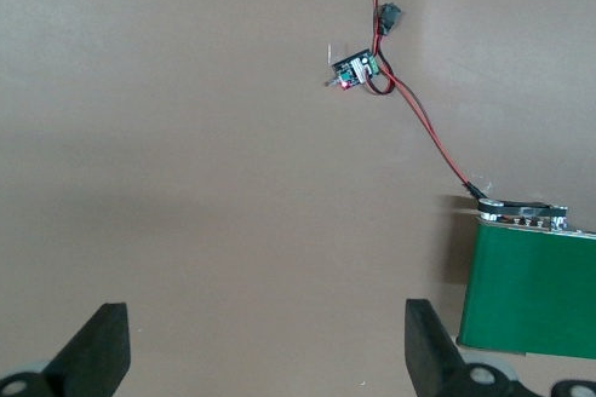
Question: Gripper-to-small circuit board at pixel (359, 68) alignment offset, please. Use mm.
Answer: right 83 millimeters, then up 107 millimeters

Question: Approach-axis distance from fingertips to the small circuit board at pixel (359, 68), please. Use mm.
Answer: 426 millimeters

